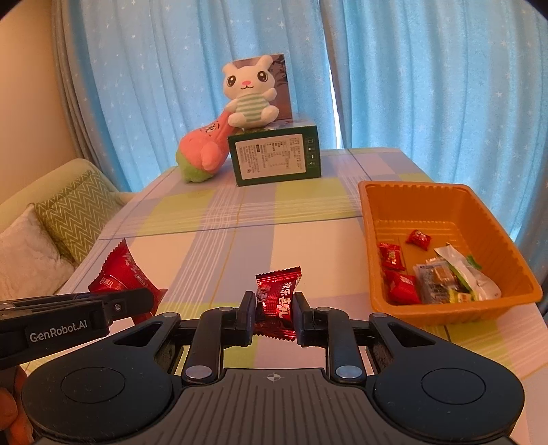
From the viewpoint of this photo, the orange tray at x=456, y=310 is 7.3 inches away.
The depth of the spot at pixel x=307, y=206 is 19.4 inches.
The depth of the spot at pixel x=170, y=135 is 41.1 inches.
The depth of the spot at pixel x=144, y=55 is 32.5 inches.
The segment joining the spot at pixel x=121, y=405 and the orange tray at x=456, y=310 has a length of 9.8 inches.
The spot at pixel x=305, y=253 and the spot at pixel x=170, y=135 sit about 38.0 inches from each other.
